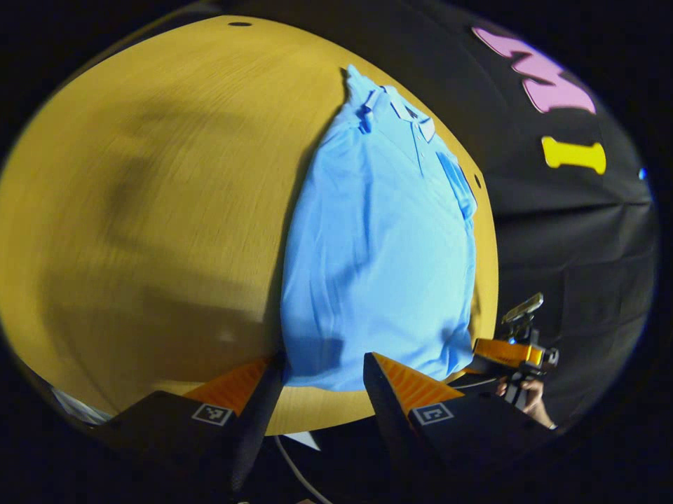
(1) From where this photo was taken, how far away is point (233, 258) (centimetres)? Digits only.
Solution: 11.5
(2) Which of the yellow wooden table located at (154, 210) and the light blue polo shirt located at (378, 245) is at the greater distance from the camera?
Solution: light blue polo shirt
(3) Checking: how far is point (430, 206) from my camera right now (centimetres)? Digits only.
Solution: 28.7
